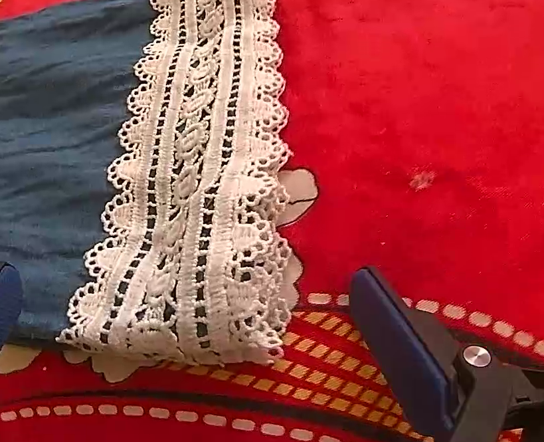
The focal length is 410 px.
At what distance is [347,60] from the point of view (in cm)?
16.4

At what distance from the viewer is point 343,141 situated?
146 millimetres

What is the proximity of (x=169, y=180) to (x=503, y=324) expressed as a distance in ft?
0.41

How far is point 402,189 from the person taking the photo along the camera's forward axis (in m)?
0.13

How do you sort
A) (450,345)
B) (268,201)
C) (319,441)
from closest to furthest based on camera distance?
(450,345)
(319,441)
(268,201)

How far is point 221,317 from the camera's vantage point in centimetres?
10.4

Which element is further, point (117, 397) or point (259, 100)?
point (259, 100)

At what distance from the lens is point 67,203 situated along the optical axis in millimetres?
148

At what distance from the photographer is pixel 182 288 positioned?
11.0 centimetres

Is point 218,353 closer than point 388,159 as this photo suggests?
Yes

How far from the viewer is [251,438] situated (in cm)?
11.0

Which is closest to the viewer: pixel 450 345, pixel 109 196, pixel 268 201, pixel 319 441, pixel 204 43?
pixel 450 345

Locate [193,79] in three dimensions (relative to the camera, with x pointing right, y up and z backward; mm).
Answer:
(-33, 61, -165)

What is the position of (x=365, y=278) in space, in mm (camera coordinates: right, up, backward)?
(26, -16, -111)

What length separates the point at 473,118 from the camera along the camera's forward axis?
0.14m

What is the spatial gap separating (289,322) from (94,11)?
0.21 metres

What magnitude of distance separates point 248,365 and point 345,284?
0.04m

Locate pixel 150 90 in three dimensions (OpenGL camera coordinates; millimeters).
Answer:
(-54, 58, -170)

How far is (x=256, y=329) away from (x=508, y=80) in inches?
5.30

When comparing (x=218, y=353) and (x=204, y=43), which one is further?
(x=204, y=43)

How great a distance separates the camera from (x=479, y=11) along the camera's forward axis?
6.34 inches

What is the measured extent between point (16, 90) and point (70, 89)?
1.76 inches

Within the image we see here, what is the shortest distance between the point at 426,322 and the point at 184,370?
0.07 m
